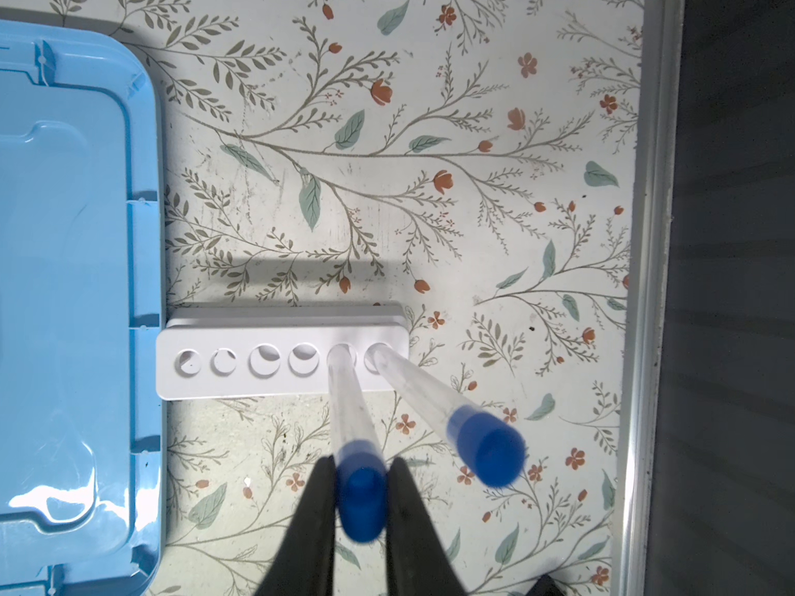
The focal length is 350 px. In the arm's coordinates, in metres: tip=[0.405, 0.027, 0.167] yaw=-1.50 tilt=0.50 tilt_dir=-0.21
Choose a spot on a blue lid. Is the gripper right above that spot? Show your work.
Blue lid: pixel (24, 241)
Going straight down, the gripper lands at: (358, 476)
Error right in the image ~ -0.184 m
Error up in the image ~ 0.073 m
Image right, in the arm's axes = (cos(yaw), sin(yaw)) = (cos(-1.50), sin(-1.50)) = (0.071, -0.997)
Image up, in the arm's axes = (-sin(yaw), cos(yaw)) = (0.997, 0.071)
Move = error right * image right + error up * image up = -0.184 * (0.071, -0.997) + 0.073 * (0.997, 0.071) = (0.060, 0.189) m
New position = tip + move = (0.405, 0.027) + (0.060, 0.189) = (0.465, 0.216) m
Distance to move = sqrt(0.060**2 + 0.189**2) = 0.198 m
Lined up (within 0.02 m)? 0.198 >= 0.02, so no
